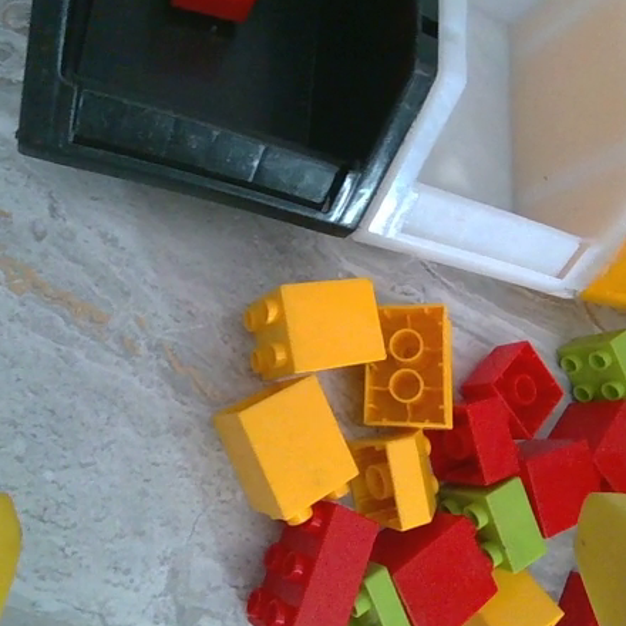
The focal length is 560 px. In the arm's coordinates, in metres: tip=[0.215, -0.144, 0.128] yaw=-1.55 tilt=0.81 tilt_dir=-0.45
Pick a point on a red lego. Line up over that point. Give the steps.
Red lego: pixel (441, 571)
Where the gripper would land: (152, 491)
Offset right in the picture ≈ 0.097 m
Offset up in the picture ≈ -0.028 m
Picture right, in the arm's axes = (cos(yaw), sin(yaw)) = (cos(-1.55), sin(-1.55)) = (0.021, -1.000)
Picture up, in the arm's axes = (-sin(yaw), cos(yaw)) = (1.000, 0.021)
Move = offset right · picture right + offset up · picture up = 0.097 · (0.021, -1.000) + (-0.028) · (1.000, 0.021) = (-0.026, -0.098) m
Goal = tip + move = (0.215, -0.144) + (-0.026, -0.098) = (0.189, -0.242) m
Distance to move = √((-0.026)² + (-0.098)²) = 0.101 m
Lined up already (within 0.02 m)? 0.101 ≥ 0.02, so no
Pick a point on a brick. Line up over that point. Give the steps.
Brick: pixel (473, 453)
Where the gripper would land: (152, 491)
Offset right in the picture ≈ 0.119 m
Offset up in the picture ≈ 0.014 m
Picture right, in the arm's axes = (cos(yaw), sin(yaw)) = (cos(-1.55), sin(-1.55)) = (0.021, -1.000)
Picture up, in the arm's axes = (-sin(yaw), cos(yaw)) = (1.000, 0.021)
Move = offset right · picture right + offset up · picture up = 0.119 · (0.021, -1.000) + 0.014 · (1.000, 0.021) = (0.016, -0.119) m
Goal = tip + move = (0.215, -0.144) + (0.016, -0.119) = (0.231, -0.263) m
Distance to move = √(0.016² + (-0.119)²) = 0.120 m
Lined up already (within 0.02 m)? 0.120 ≥ 0.02, so no
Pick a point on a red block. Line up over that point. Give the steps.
Red block: pixel (302, 602)
Where the gripper would land: (152, 491)
Offset right in the picture ≈ 0.042 m
Offset up in the picture ≈ -0.033 m
Picture right, in the arm's axes = (cos(yaw), sin(yaw)) = (cos(-1.55), sin(-1.55)) = (0.021, -1.000)
Picture up, in the arm's axes = (-sin(yaw), cos(yaw)) = (1.000, 0.021)
Move = offset right · picture right + offset up · picture up = 0.042 · (0.021, -1.000) + (-0.033) · (1.000, 0.021) = (-0.032, -0.043) m
Goal = tip + move = (0.215, -0.144) + (-0.032, -0.043) = (0.183, -0.187) m
Distance to move = √((-0.032)² + (-0.043)²) = 0.054 m
Lined up already (within 0.02 m)? 0.054 ≥ 0.02, so no
